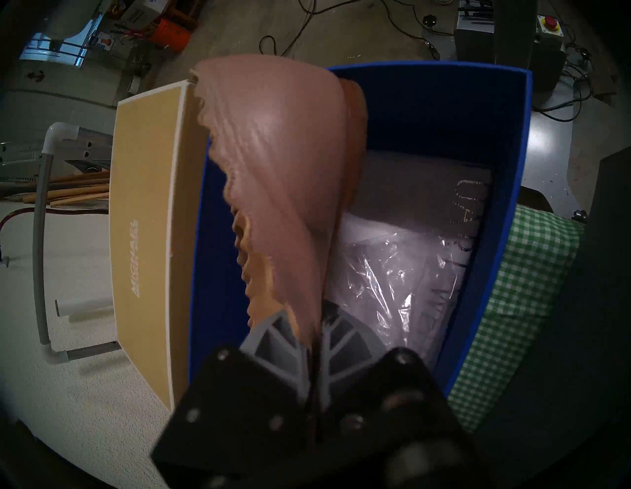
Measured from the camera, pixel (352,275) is 0.17 m away.
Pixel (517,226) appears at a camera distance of 0.13 m.
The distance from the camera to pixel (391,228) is 0.16 m.
